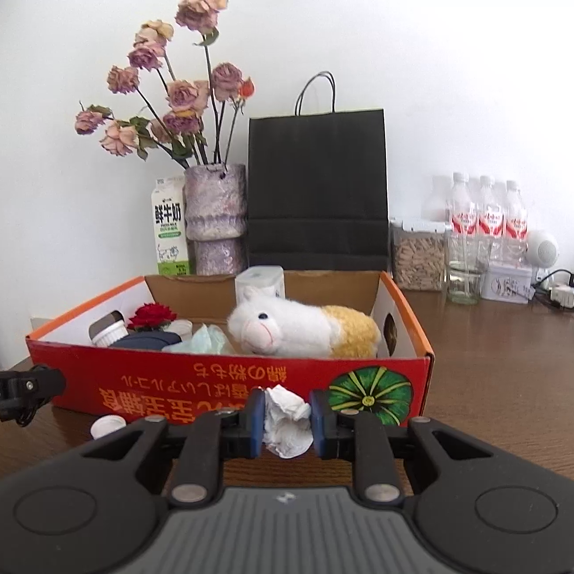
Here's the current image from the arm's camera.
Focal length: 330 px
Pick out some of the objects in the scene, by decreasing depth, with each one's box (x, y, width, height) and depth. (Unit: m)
milk carton: [151, 176, 40, 100]; 0.632 m
marbled ceramic vase: [184, 164, 63, 111]; 0.581 m
black paper bag: [248, 110, 141, 160]; 0.550 m
clear plastic bottle: [477, 175, 27, 93]; 0.541 m
clear plastic jar: [391, 220, 56, 71]; 0.539 m
clear plastic bottle: [503, 180, 25, 84]; 0.523 m
clear glass cup: [447, 261, 36, 44]; 0.496 m
red rose: [239, 77, 16, 22]; 0.417 m
white bottle cap: [161, 319, 32, 22]; 0.391 m
red rose: [128, 303, 49, 28]; 0.355 m
white bottle cap: [91, 321, 37, 26]; 0.308 m
white plush toy: [227, 291, 154, 67]; 0.232 m
white bottle cap: [90, 415, 36, 24]; 0.220 m
red cardboard box: [26, 271, 408, 153]; 0.216 m

